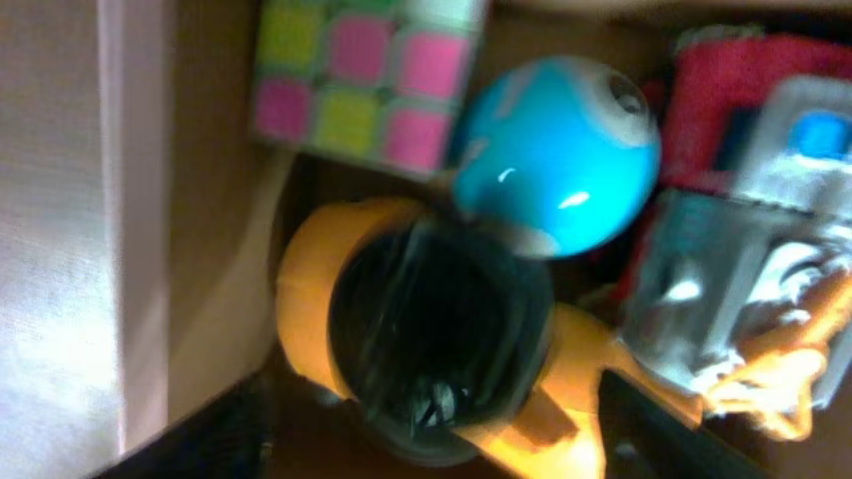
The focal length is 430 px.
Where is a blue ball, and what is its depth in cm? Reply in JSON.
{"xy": [557, 140], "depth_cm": 11.1}
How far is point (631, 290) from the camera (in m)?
0.125
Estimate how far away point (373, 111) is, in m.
0.118
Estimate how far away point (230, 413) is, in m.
0.075
